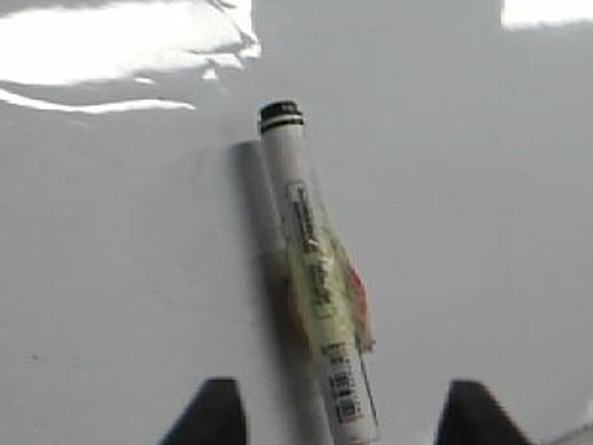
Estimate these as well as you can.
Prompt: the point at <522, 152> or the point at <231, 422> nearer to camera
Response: The point at <231, 422>.

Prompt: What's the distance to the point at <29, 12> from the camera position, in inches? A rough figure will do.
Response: 12 in.

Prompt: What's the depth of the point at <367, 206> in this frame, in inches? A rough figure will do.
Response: 14 in.

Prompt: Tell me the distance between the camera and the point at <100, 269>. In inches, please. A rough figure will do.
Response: 12 in.

